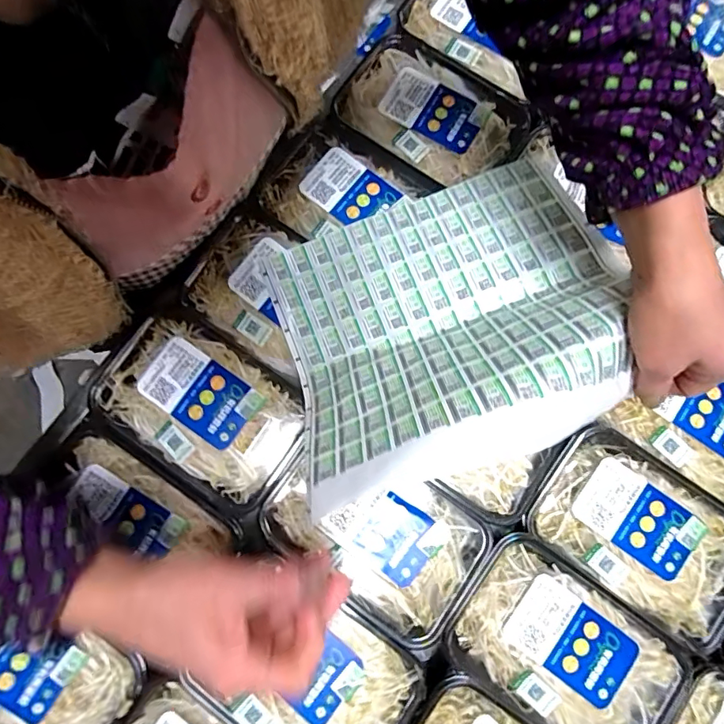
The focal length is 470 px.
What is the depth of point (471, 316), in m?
0.299
